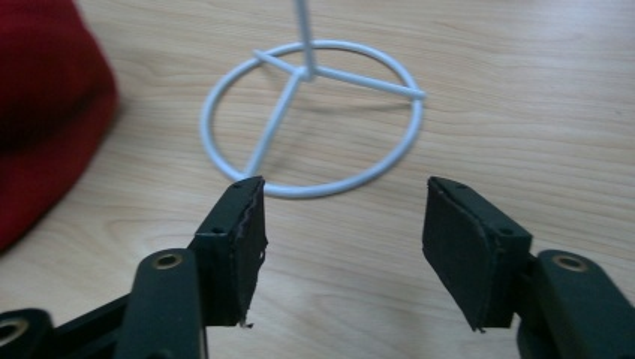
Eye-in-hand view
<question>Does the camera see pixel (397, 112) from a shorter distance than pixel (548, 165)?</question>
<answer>No.</answer>
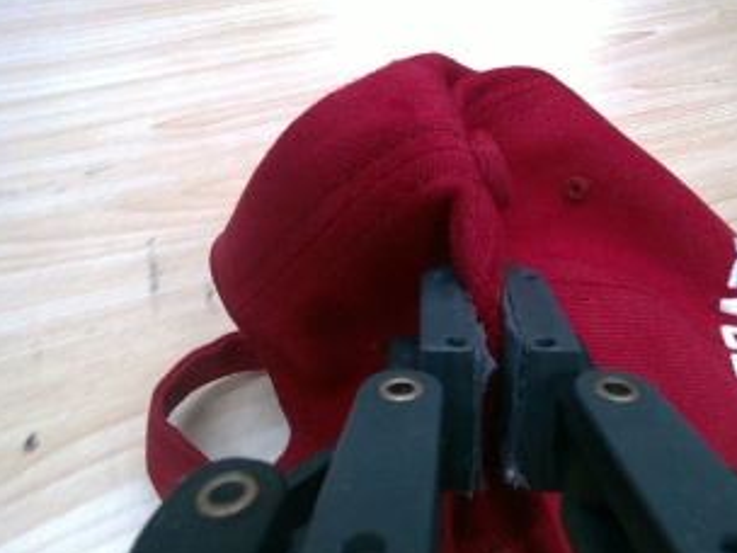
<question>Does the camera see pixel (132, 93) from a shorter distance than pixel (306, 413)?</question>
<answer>No.</answer>
